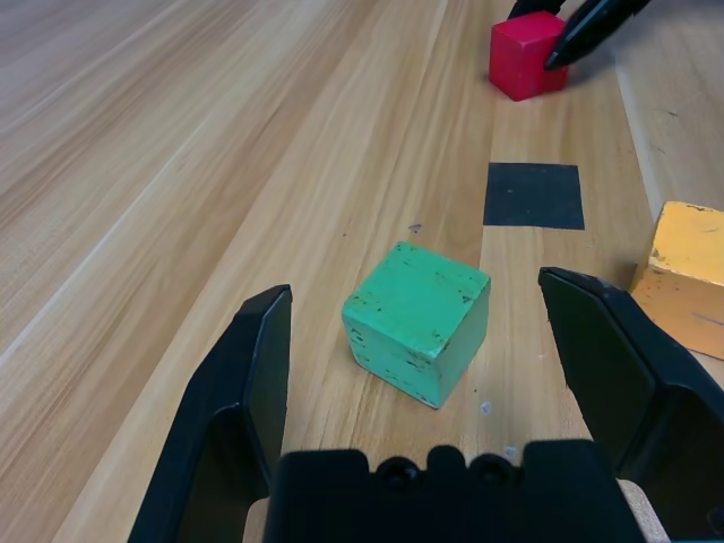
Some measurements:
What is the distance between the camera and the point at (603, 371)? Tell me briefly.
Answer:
That's 9.4 cm.
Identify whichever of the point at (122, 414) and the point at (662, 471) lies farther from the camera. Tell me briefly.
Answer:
The point at (122, 414) sits farther back.
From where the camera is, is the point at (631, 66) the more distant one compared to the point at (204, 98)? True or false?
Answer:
False.
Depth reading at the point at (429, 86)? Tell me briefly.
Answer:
That's 34.3 cm.
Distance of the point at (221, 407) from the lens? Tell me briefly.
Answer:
Looks like 7.7 cm.
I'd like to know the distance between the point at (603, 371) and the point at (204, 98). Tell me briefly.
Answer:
About 38.0 cm, straight-line.
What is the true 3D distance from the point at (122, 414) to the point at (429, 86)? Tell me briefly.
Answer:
Somewhere around 29.6 cm.
